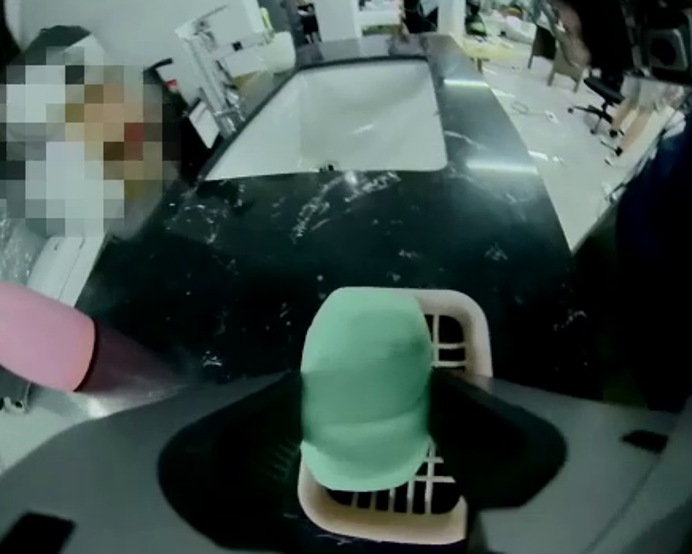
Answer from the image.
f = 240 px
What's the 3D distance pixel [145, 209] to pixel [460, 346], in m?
Approximately 0.38 m.

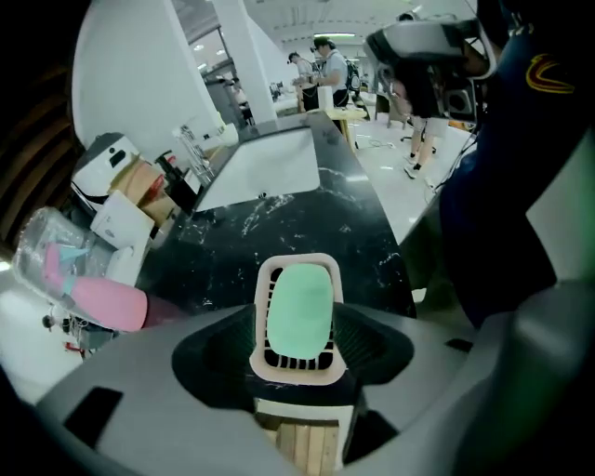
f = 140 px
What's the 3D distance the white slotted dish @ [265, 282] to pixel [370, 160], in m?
Approximately 1.99 m.

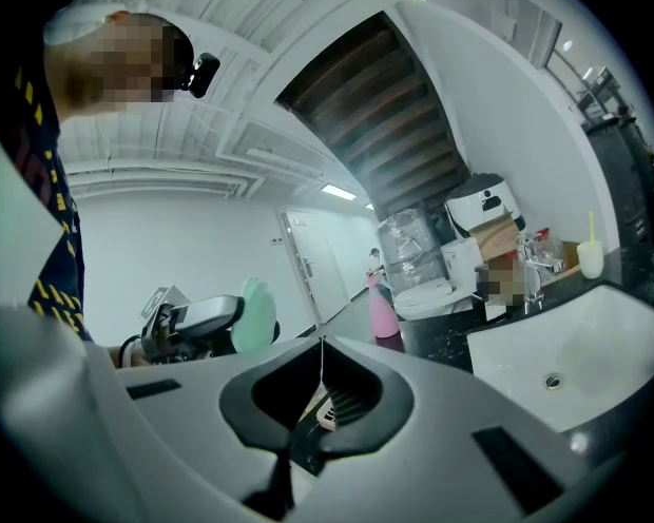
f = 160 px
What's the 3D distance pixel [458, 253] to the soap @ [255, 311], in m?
Approximately 1.09 m.

